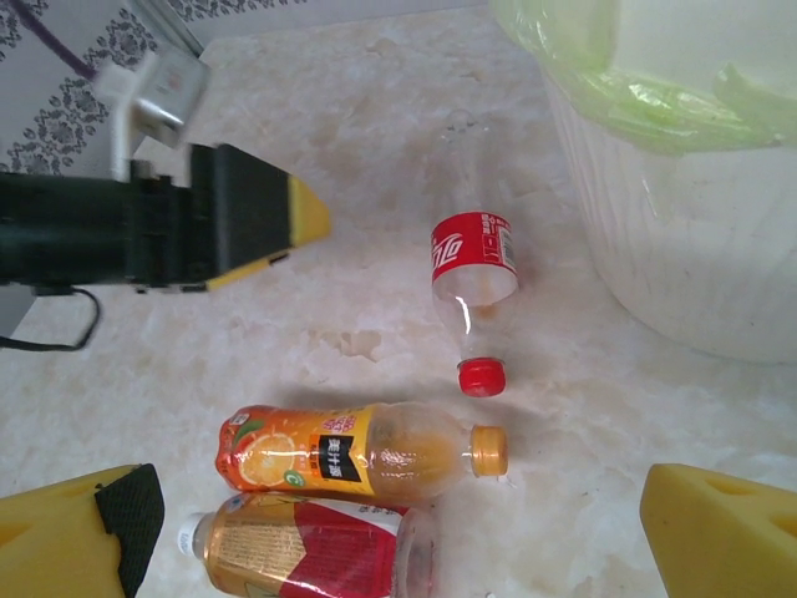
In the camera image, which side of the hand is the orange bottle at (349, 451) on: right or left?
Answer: left
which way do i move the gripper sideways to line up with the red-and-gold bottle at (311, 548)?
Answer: left
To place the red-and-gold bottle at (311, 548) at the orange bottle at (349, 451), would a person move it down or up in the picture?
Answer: up
